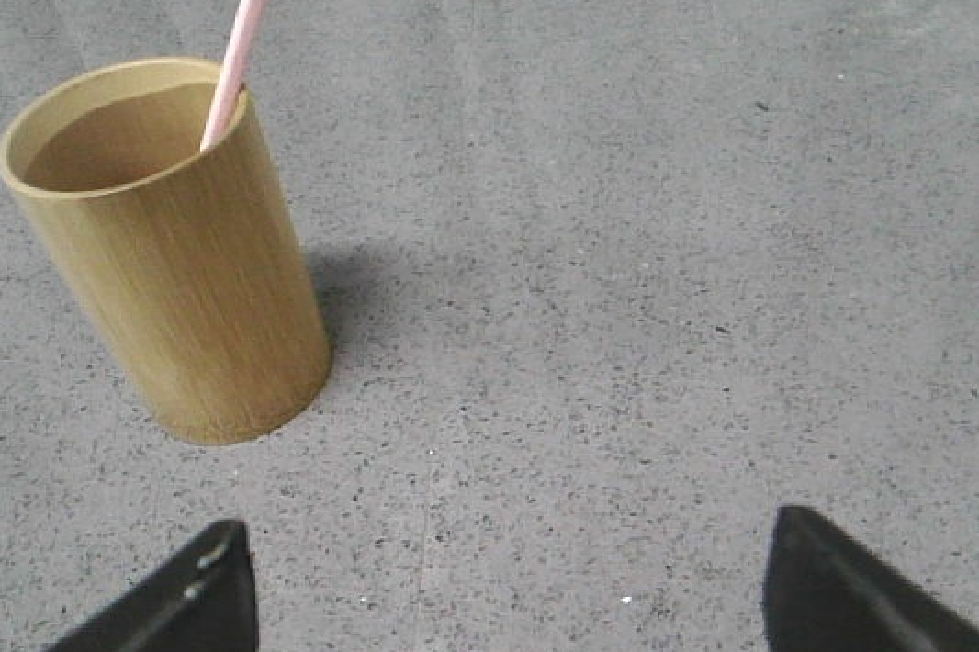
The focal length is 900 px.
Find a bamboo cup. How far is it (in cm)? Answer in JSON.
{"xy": [175, 252], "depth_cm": 29.0}
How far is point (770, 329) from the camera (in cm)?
38.5
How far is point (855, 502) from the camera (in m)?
0.324
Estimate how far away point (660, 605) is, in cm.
30.3
